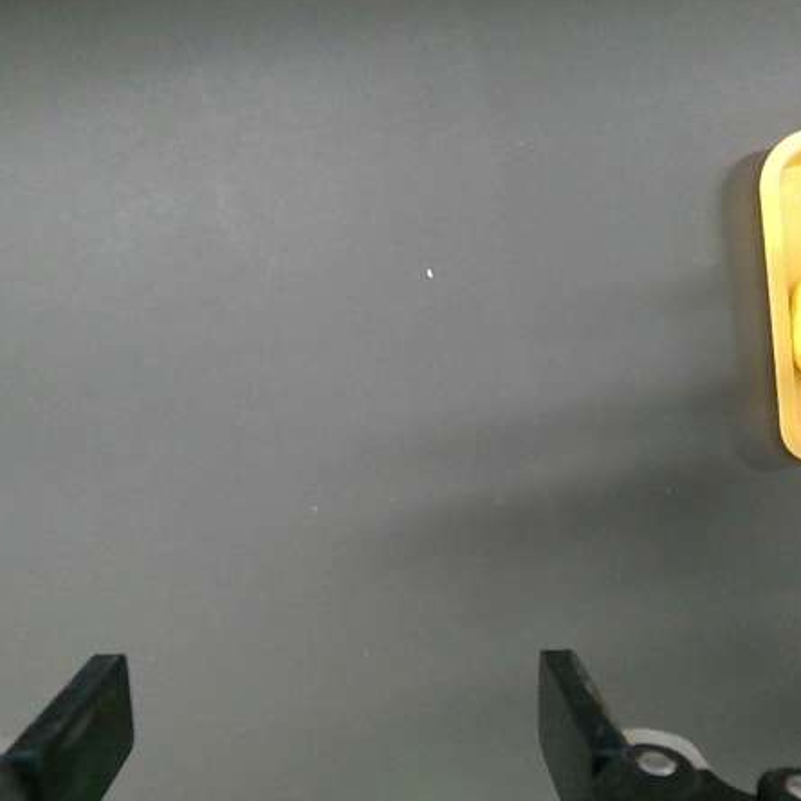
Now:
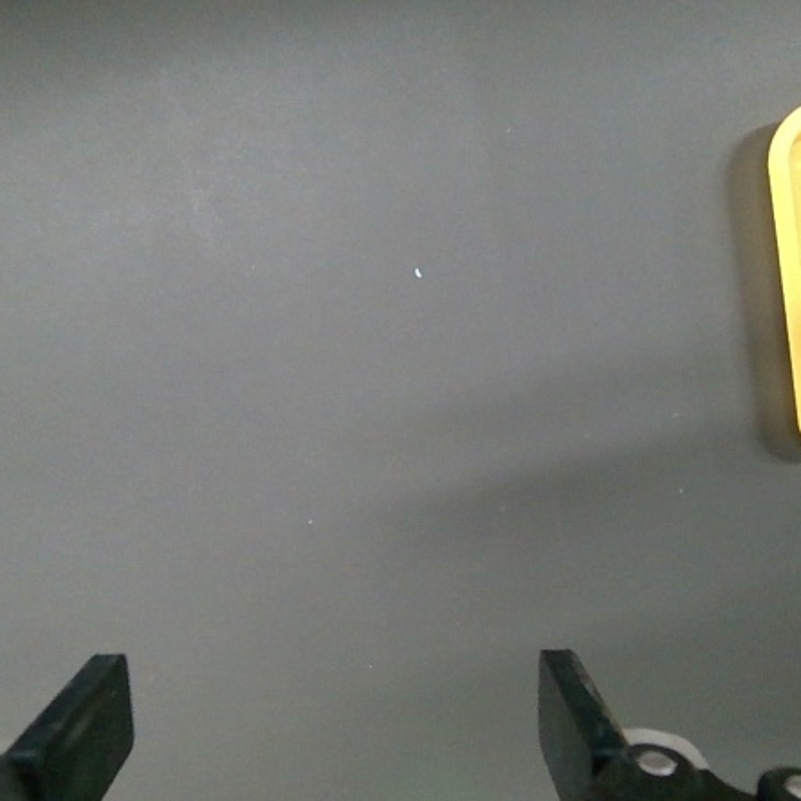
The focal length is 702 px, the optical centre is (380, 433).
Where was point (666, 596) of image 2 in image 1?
[652, 592]
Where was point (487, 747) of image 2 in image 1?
[476, 736]
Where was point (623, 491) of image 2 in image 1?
[615, 490]
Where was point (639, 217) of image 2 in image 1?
[639, 230]
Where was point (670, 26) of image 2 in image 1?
[673, 55]
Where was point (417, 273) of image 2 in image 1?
[429, 273]
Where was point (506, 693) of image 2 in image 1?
[496, 683]
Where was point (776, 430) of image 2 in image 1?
[760, 437]
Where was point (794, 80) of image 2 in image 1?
[785, 111]
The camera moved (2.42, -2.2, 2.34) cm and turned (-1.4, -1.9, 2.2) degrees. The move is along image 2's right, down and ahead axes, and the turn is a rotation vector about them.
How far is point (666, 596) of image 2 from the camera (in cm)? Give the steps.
Match in image 1: (652, 592)
Lens distortion: small
With the camera's turn undone = (652, 592) rotated by (1.4, 1.9, -2.2) degrees = (683, 565)
Disparity in y = 565 - 596 = -31 px
Pixels from centre = 565 - 433 = 132 px
Depth = (focal length * move down - pixels from centre * move ahead) / disparity = (702 * (-2.2) - 132 * 2.34) / (-31) = (-1544.4 - 308.88) / (-31) = -1853.28 / (-31) = 59.8 cm
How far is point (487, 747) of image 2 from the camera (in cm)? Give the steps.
Match in image 1: (476, 736)
Lens distortion: small
With the camera's turn undone = (476, 736) rotated by (1.4, 1.9, -2.2) degrees = (510, 713)
Disparity in y = 713 - 747 = -34 px
Pixels from centre = 713 - 433 = 280 px
Depth = (focal length * move down - pixels from centre * move ahead) / disparity = (702 * (-2.2) - 280 * 2.34) / (-34) = (-1544.4 - 655.2) / (-34) = -2199.6 / (-34) = 64.7 cm
